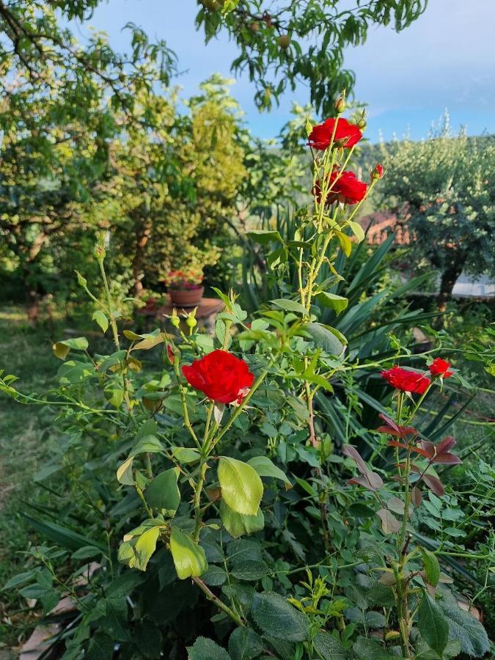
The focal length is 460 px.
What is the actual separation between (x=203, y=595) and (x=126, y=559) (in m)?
0.51

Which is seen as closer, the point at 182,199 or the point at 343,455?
the point at 343,455

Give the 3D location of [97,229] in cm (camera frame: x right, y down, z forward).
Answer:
(-129, -86, 400)

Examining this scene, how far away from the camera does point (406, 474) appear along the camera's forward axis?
2.22 ft

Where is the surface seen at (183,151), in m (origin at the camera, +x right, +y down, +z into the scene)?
(-0.58, -1.63, 4.24)

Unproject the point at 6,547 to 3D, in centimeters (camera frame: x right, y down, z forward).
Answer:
(-90, 81, 173)

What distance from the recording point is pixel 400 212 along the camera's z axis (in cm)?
456

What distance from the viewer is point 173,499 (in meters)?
0.58

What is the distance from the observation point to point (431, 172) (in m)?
4.25

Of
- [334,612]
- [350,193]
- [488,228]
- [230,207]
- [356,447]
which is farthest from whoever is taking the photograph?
[230,207]

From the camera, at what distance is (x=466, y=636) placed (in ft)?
2.11

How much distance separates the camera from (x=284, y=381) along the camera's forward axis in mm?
921

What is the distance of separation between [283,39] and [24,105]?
1.83m

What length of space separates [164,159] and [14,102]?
2.97 feet

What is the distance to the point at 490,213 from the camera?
12.6ft

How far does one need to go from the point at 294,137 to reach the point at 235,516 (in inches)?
166

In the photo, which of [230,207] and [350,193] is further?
[230,207]

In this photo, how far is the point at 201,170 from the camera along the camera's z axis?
430 centimetres

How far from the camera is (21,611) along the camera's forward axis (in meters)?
1.34

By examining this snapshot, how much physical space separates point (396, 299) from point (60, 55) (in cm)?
287

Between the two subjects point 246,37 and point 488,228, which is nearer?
point 246,37

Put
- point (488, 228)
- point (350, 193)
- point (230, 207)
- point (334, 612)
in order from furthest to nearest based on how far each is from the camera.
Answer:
point (230, 207), point (488, 228), point (350, 193), point (334, 612)

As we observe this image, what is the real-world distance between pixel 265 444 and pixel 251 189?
407 centimetres
